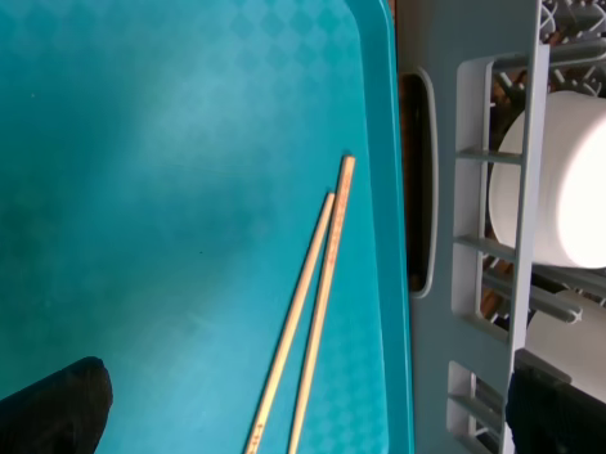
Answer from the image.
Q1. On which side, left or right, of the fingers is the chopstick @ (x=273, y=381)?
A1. left

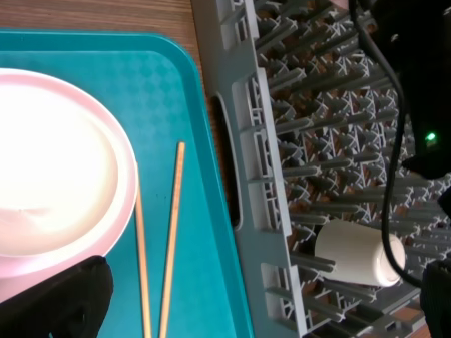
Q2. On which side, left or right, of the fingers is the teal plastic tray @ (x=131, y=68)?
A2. left

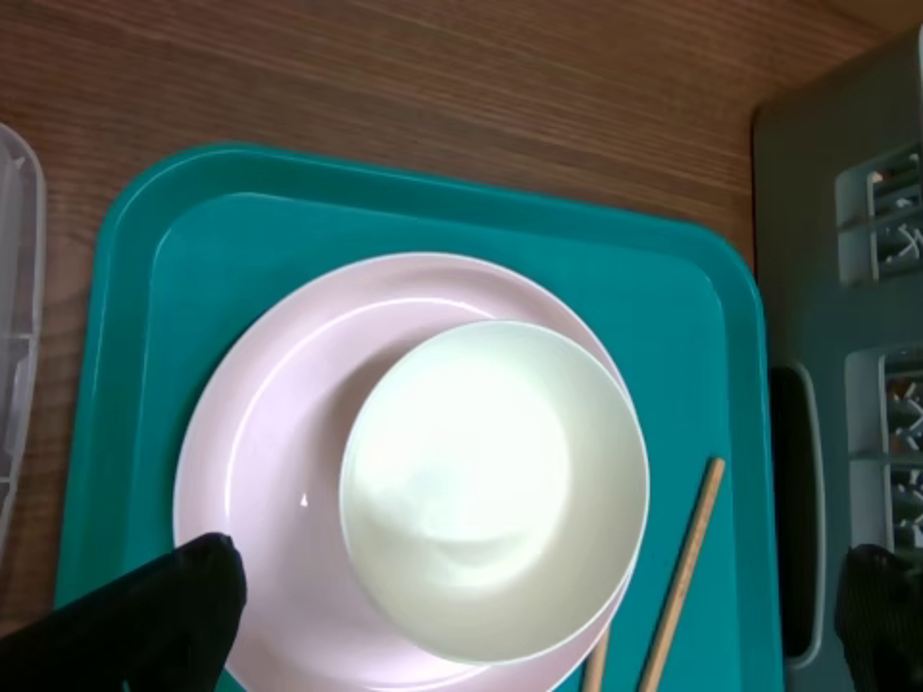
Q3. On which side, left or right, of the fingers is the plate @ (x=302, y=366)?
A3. left

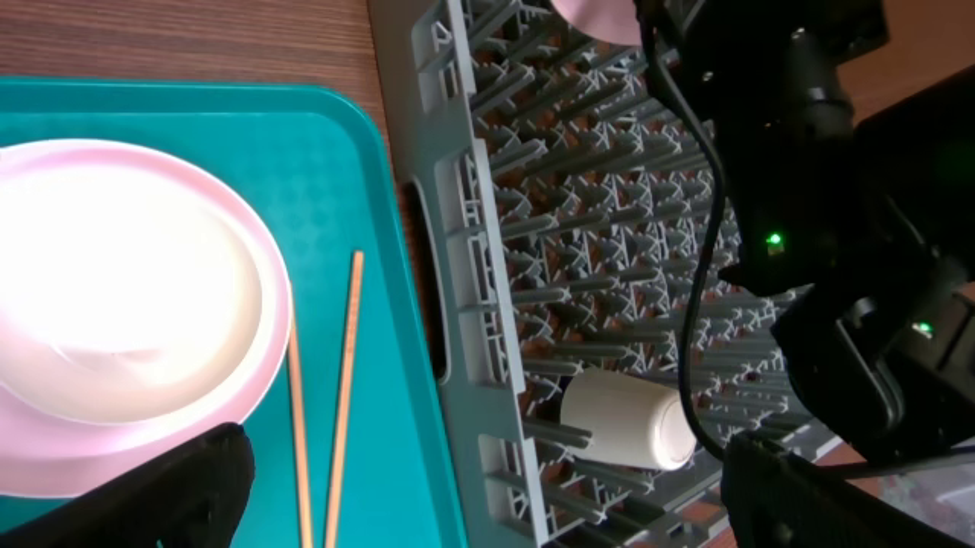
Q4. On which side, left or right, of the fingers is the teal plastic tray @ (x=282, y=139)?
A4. left

